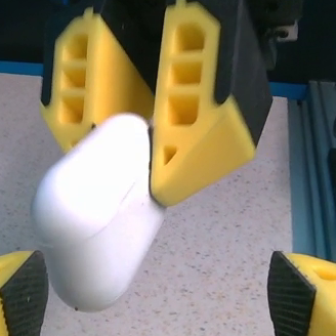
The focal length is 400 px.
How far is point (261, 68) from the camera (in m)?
0.14
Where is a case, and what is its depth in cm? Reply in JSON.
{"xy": [98, 210], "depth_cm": 9.6}
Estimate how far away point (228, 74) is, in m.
0.12
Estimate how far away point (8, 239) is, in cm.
44.6
